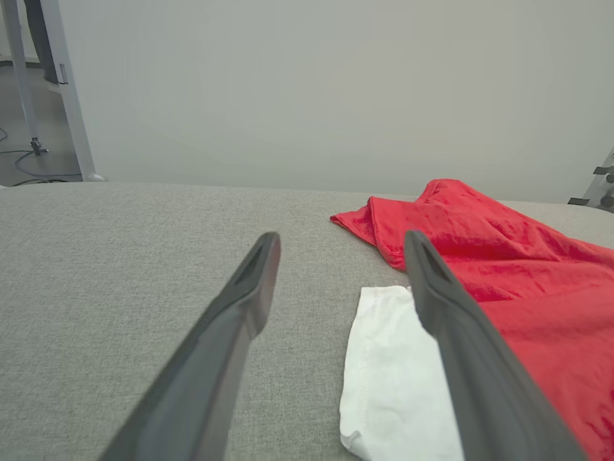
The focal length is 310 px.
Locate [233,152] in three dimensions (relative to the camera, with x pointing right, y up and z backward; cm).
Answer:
(-14.3, 15.4, -61.4)

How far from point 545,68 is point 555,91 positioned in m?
0.057

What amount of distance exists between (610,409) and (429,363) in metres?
0.128

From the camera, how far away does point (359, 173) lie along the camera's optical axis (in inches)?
25.58

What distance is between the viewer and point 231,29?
0.495 m

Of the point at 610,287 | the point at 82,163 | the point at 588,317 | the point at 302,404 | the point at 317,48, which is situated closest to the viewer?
the point at 302,404

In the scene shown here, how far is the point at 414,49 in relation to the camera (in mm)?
517

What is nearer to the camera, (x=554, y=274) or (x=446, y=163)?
(x=554, y=274)

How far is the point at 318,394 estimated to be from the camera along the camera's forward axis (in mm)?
196

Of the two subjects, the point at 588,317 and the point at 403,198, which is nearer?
the point at 588,317

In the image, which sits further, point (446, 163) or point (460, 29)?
point (446, 163)

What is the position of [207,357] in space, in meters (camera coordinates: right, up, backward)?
(-0.021, -0.027, -0.069)

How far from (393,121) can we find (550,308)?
0.434 m

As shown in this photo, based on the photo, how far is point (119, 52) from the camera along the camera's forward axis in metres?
0.508

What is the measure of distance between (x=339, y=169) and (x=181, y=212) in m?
0.378

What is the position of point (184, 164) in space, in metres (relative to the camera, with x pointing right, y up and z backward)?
(-0.240, 0.130, -0.627)

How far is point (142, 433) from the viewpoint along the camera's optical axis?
55 millimetres

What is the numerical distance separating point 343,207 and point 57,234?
11.60 inches

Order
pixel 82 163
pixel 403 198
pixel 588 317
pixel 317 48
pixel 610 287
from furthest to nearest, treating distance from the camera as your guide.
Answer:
pixel 82 163 → pixel 317 48 → pixel 403 198 → pixel 610 287 → pixel 588 317

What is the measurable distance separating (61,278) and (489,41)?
0.686 m

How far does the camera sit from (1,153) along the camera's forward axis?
1.124 metres

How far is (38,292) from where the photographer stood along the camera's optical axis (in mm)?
238

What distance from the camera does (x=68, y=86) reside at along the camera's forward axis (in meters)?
0.534
